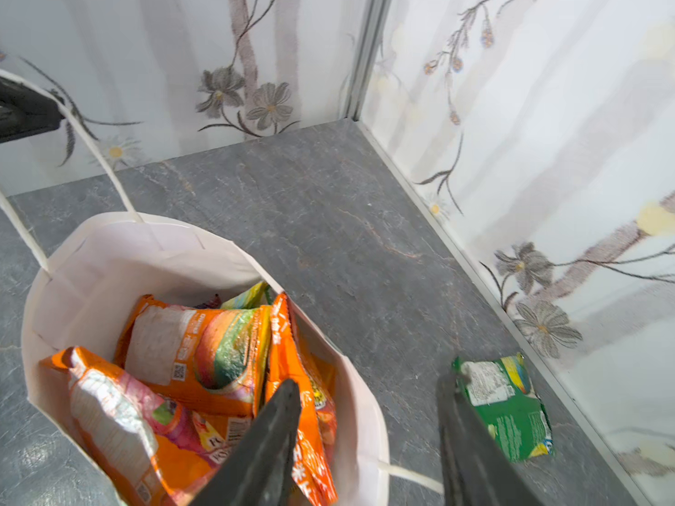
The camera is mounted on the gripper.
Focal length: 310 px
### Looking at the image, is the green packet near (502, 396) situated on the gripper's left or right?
Looks like right.

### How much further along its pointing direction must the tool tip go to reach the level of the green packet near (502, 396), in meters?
The green packet near (502, 396) is 0.230 meters ahead.

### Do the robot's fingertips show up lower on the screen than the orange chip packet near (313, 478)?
No.

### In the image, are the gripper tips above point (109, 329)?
No.

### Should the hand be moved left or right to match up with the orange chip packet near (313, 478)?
Left.

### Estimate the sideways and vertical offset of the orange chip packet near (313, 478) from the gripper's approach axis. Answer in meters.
Shift 0.032 meters left and 0.139 meters down.

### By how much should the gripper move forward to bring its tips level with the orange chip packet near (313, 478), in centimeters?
4.6 centimeters forward.

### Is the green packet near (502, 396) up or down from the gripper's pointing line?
Move the gripper down.

